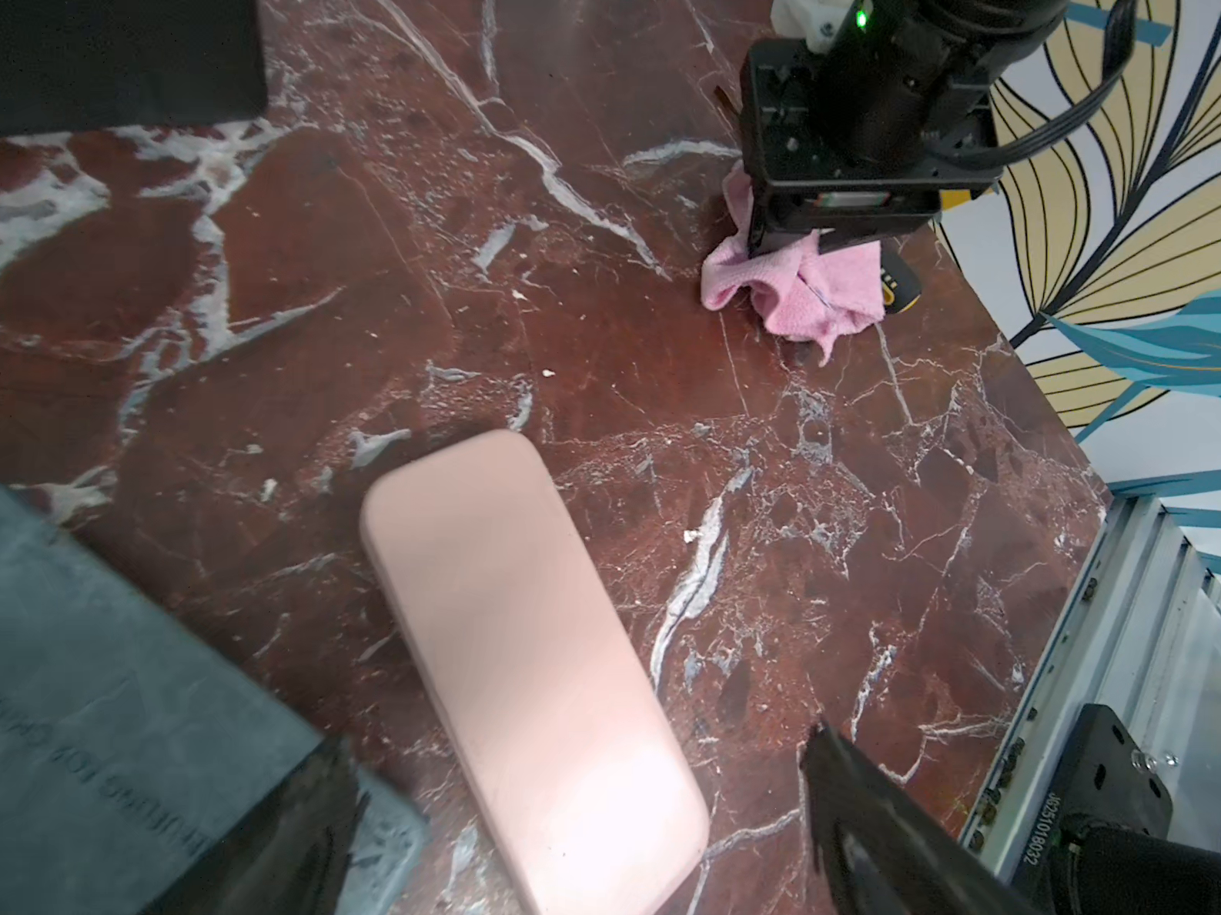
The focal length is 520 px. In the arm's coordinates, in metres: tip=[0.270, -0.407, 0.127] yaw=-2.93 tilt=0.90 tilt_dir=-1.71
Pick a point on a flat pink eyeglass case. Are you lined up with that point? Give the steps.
Flat pink eyeglass case: at (523, 639)
Where the gripper would land, going straight down: (476, 712)
Offset right in the picture ≈ 0.015 m
Offset up in the picture ≈ 0.021 m
Picture right, in the arm's axes = (cos(yaw), sin(yaw)) = (cos(-2.93), sin(-2.93)) = (-0.978, -0.210)
Picture up, in the arm's axes = (-sin(yaw), cos(yaw)) = (0.210, -0.978)
Move = offset right · picture right + offset up · picture up = 0.015 · (-0.978, -0.210) + 0.021 · (0.210, -0.978) = (-0.010, -0.024) m
Target = tip + move = (0.270, -0.407) + (-0.010, -0.024) = (0.260, -0.431) m
Length of the move = √((-0.010)² + (-0.024)²) = 0.026 m
Lined up (within 0.02 m)? 0.026 ≥ 0.02, so no
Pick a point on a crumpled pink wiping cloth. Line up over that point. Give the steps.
Crumpled pink wiping cloth: at (803, 299)
Where the gripper would land, going straight down: (476, 712)
Offset right in the picture ≈ 0.171 m
Offset up in the picture ≈ 0.195 m
Picture right, in the arm's axes = (cos(yaw), sin(yaw)) = (cos(-2.93), sin(-2.93)) = (-0.978, -0.210)
Picture up, in the arm's axes = (-sin(yaw), cos(yaw)) = (0.210, -0.978)
Move = offset right · picture right + offset up · picture up = 0.171 · (-0.978, -0.210) + 0.195 · (0.210, -0.978) = (-0.126, -0.227) m
Target = tip + move = (0.270, -0.407) + (-0.126, -0.227) = (0.144, -0.634) m
Length of the move = √((-0.126)² + (-0.227)²) = 0.260 m
Already lined up (within 0.02 m)? 0.260 ≥ 0.02, so no
